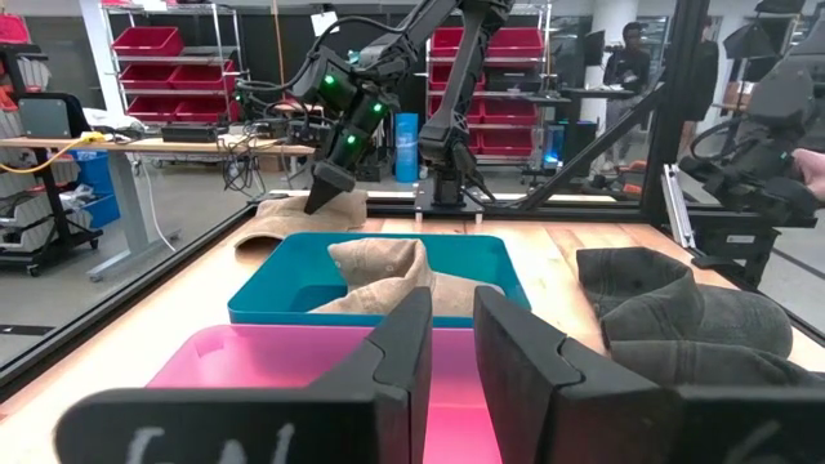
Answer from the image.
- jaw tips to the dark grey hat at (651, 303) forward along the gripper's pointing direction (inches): 9.4
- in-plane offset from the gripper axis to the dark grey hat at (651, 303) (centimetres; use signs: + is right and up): (+20.4, -13.2)
